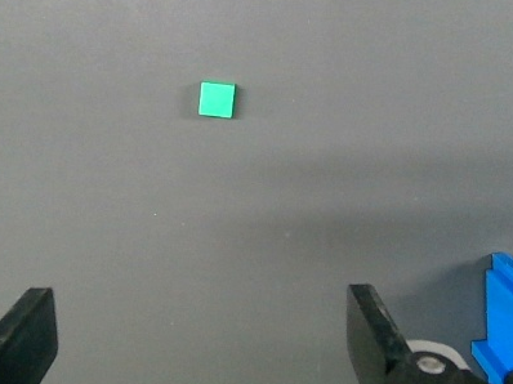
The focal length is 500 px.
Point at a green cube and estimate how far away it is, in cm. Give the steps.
Pixel: (214, 93)
Endpoints: (215, 116), (218, 81)
Size in pixels = sqrt((218 - 215)^2 + (116 - 81)^2) = 35 px
Physical size: about 3.8 cm
Depth = focal length * physical size / size in pixels = 500 * 3.8 / 35 = 54.3 cm
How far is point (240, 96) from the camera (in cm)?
56.8
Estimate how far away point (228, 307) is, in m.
0.610
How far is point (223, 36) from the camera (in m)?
0.557
